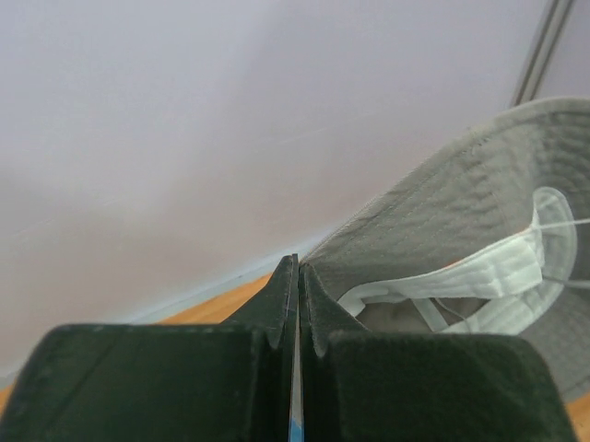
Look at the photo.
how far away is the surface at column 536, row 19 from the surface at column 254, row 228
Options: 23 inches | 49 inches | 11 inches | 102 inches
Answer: 23 inches
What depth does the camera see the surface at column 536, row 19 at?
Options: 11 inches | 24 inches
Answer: 24 inches
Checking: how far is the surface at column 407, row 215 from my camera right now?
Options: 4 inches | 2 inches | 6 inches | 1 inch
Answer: 6 inches
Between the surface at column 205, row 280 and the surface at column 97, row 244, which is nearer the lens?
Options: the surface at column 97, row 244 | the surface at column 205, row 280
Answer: the surface at column 97, row 244
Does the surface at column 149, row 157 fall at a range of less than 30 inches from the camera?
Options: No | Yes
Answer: Yes
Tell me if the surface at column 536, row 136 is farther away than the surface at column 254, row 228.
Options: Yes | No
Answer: No
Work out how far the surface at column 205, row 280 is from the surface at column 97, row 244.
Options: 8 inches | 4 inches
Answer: 8 inches
